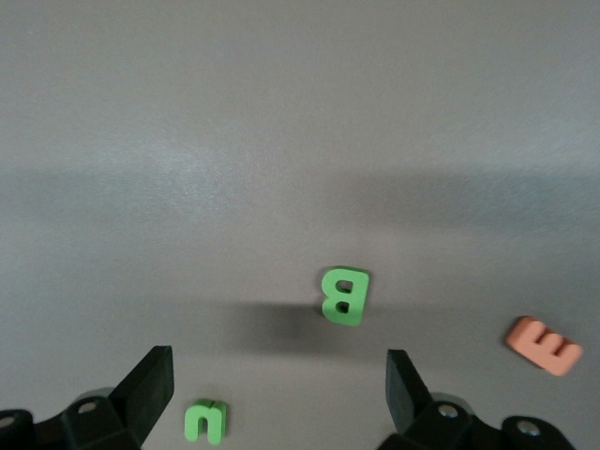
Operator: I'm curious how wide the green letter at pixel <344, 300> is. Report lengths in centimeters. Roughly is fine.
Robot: 2
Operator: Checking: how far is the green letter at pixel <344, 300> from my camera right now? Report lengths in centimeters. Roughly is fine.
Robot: 20
